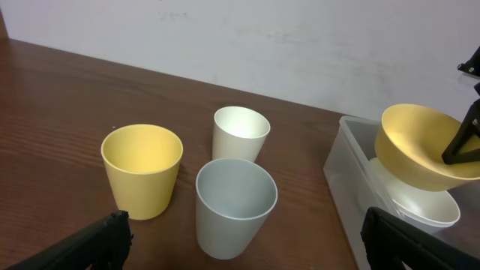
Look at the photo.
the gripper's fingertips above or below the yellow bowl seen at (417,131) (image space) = Below.
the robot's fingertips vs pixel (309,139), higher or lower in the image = Lower.
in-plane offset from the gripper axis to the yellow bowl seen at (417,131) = Right by 0.235 metres, down by 0.065 metres.
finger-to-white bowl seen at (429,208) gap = 0.341 metres.
